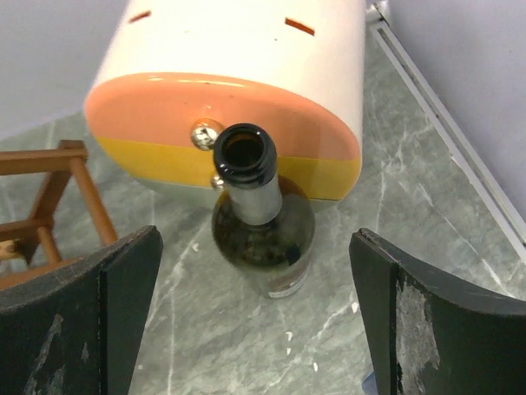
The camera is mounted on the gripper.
Report the distance the bottle lies ahead of the fingertips along the gripper's heading. In m, please.
0.04 m
